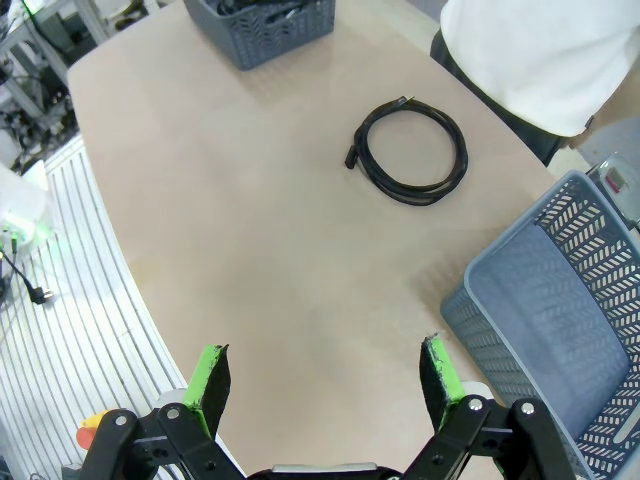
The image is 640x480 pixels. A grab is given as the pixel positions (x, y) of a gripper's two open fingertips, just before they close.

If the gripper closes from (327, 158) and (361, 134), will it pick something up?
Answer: No

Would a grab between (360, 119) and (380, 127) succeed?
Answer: Yes

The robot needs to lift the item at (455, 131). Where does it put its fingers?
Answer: [[447, 160], [471, 169]]

